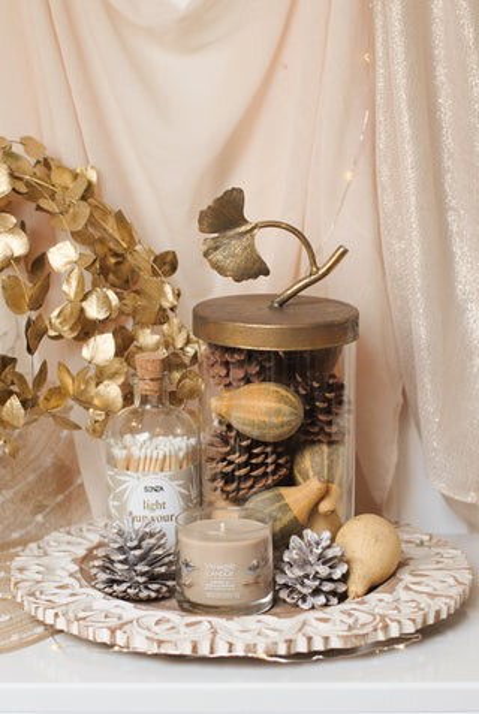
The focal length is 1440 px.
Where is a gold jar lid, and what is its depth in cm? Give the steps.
Pixel: (276, 322)
Endpoints: (193, 321), (357, 324)
Span in the image = √((357 − 193)² + (324 − 321)²) = 164 px
True span ≈ 9.9 cm
Distance from the camera = focal length × true span ÷ span in the image = 1440 × 9.9 ÷ 164 = 86.9 cm
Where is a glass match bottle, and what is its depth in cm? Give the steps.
Pixel: (151, 454)
Endpoints: (151, 352), (168, 544)
Span in the image = √((168 − 151)² + (544 − 352)²) = 193 px
True span ≈ 12.0 cm
Distance from the camera = focal length × true span ÷ span in the image = 1440 × 12.0 ÷ 193 = 89.5 cm
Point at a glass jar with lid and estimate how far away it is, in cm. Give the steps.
Pixel: (277, 404)
Endpoints: (265, 294), (289, 530)
Span in the image = √((289 − 265)² + (530 − 294)²) = 237 px
True span ≈ 14.7 cm
Distance from the camera = focal length × true span ÷ span in the image = 1440 × 14.7 ÷ 237 = 89.3 cm
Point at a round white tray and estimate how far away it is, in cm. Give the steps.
Pixel: (237, 636)
Endpoints: (17, 596), (457, 605)
Span in the image = √((457 − 17)² + (605 − 596)²) = 440 px
True span ≈ 25.2 cm
Distance from the camera = focal length × true span ÷ span in the image = 1440 × 25.2 ÷ 440 = 82.5 cm
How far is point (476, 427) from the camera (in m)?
0.961
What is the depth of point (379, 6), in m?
0.945
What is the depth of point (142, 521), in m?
0.889
